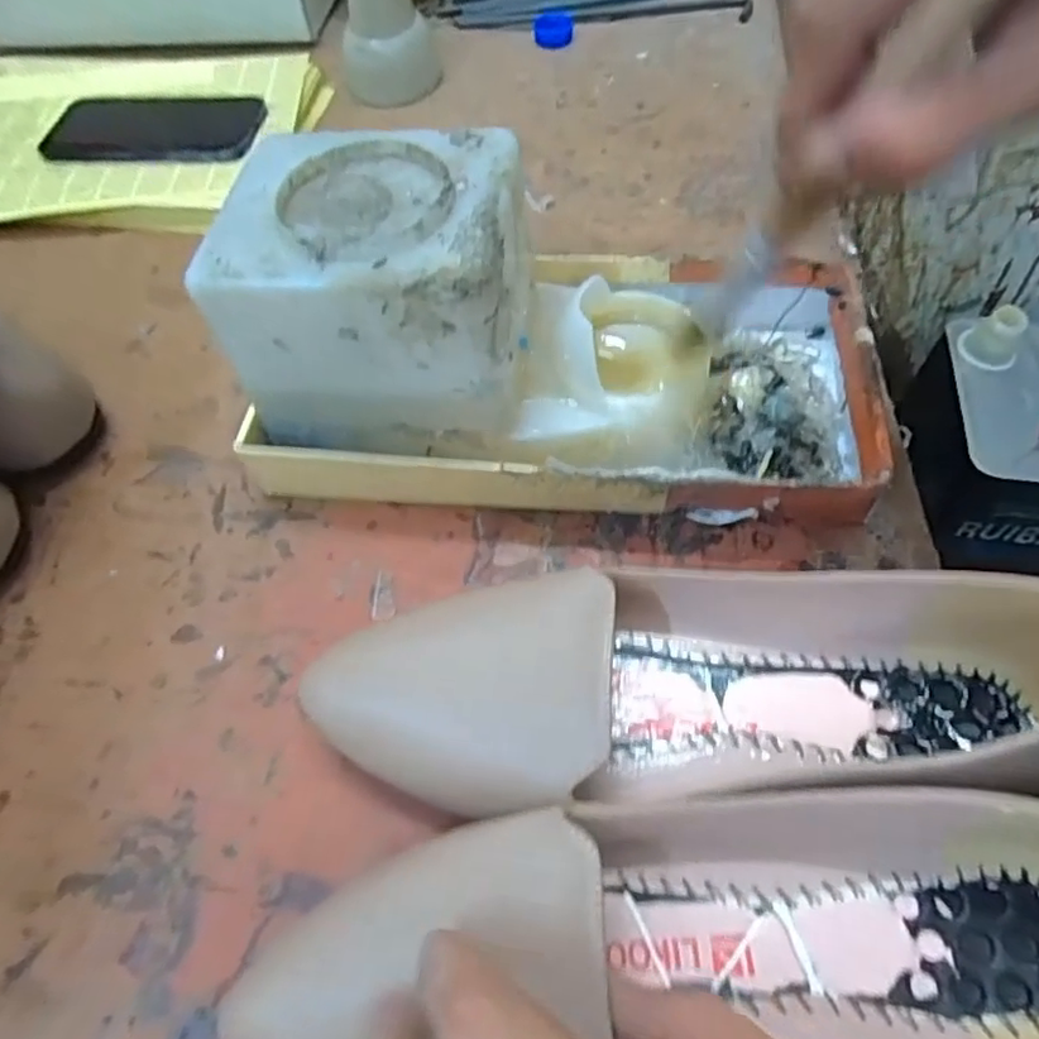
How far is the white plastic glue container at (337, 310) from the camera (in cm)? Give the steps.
Edges: (185, 286), (531, 286)
Physical span parallel to the image plane ≈ 14.7 cm
Apparent span = 531 − 185 = 346 px
Focal length ≈ 720 px
Distance = focal length × physical span / apparent span = 720 × 14.7 / 346 = 30.6 cm
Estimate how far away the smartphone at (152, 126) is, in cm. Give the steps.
Edges: (48, 131), (259, 130)
Physical span parallel to the image plane ≈ 14.6 cm
Apparent span = √((259 − 48)² + (131 − 130)²) = 211 px
Distance = focal length × physical span / apparent span = 720 × 14.6 / 211 = 49.8 cm
